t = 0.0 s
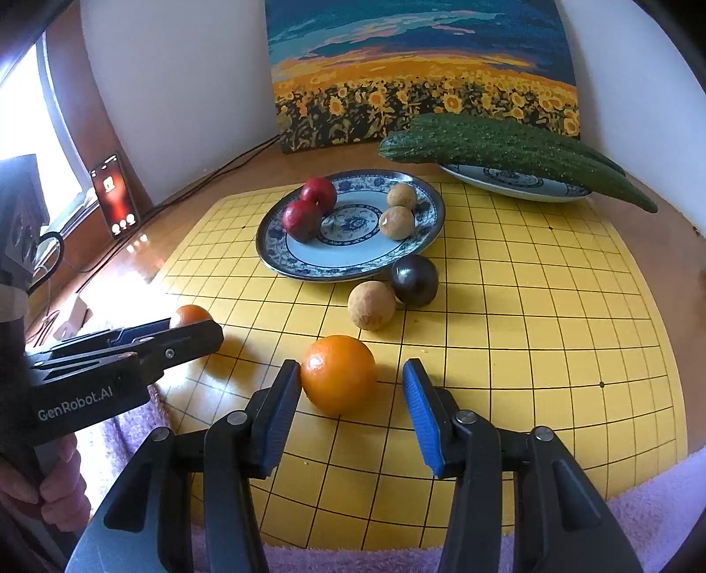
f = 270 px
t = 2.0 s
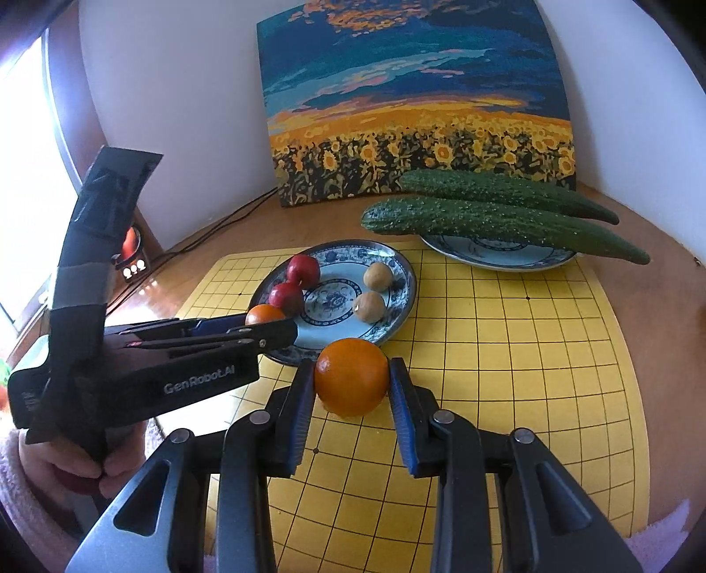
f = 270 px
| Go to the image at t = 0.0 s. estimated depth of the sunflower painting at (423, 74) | 28.5 centimeters. |
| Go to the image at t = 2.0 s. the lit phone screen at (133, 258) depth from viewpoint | 40.5 centimeters. |
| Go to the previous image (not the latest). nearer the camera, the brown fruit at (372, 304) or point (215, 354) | The brown fruit at (372, 304). |
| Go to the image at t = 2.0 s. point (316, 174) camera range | 40.2 centimeters. |
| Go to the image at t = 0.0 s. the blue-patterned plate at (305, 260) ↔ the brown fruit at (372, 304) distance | 7.7 centimeters. |
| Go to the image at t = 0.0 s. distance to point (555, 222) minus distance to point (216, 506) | 14.0 centimeters. |
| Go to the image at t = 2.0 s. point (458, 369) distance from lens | 16.6 centimeters. |
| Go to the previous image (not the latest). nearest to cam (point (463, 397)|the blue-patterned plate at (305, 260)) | Point (463, 397). |
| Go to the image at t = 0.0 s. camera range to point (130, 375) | 6.8 centimeters. |
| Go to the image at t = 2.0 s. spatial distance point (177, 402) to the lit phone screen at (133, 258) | 51.1 centimeters. |
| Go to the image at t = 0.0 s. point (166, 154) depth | 38.0 centimeters. |
